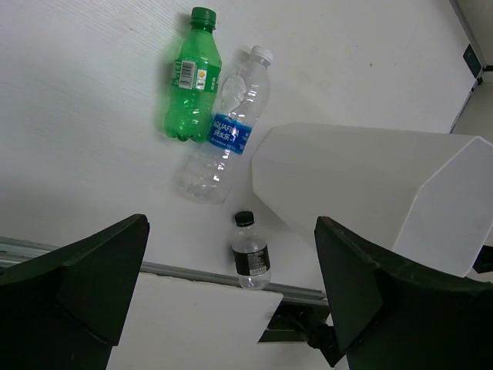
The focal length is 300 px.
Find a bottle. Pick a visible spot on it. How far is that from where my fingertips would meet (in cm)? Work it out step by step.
Where the fingertips would meet: pixel (229, 222), depth ≈ 14.9 cm
Bottle: pixel (197, 65), depth ≈ 35.5 cm
Ahead = object depth - fingertip depth = 35.5 - 14.9 = 20.6 cm
Right of the fingertips ≈ -4.5 cm
Down from the fingertips ≈ -16.1 cm
Distance = sqrt(ahead^2 + right^2 + down^2) = sqrt(20.6^2 + (-4.5)^2 + (-16.1)^2) = 26.5 cm
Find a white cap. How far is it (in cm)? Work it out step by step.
Location: (257, 50)
Edges: (252, 48), (272, 57)
Size in the image = sqrt((272 - 252)^2 + (57 - 48)^2) = 22 px
Real size ≈ 3.0 cm
Depth = focal length * real size / size in the image = 300 * 3.0 / 22 = 40.9 cm
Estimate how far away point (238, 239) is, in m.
0.52
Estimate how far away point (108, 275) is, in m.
0.11
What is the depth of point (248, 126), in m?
0.42
